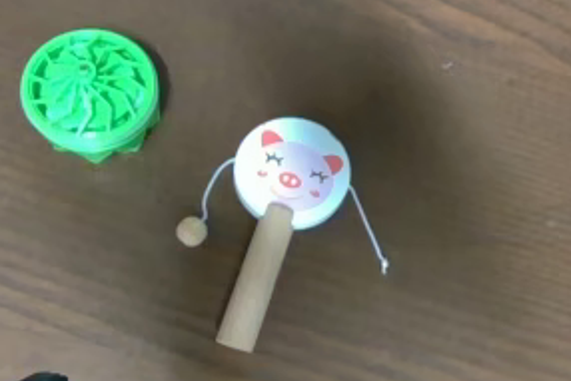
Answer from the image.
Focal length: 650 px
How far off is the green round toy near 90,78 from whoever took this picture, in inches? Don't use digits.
Ten inches
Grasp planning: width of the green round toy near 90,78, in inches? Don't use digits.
Two inches
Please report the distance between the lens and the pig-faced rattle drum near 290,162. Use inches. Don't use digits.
Eleven inches
